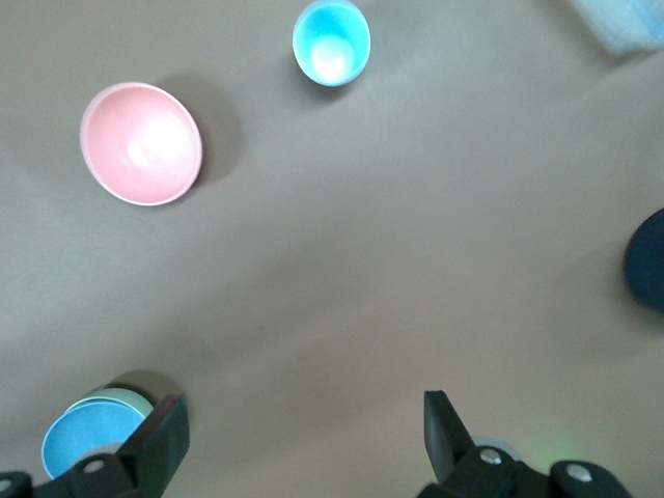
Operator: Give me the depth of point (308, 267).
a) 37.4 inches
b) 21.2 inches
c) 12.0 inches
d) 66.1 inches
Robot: b)
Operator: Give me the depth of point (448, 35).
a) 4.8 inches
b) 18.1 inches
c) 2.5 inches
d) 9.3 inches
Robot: b)
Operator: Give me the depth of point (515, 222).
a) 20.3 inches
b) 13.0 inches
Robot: a)
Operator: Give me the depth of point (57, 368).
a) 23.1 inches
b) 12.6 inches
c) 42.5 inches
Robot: a)
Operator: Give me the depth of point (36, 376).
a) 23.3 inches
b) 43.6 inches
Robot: a)
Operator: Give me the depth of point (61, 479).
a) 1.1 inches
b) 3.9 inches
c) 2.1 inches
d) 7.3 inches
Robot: b)
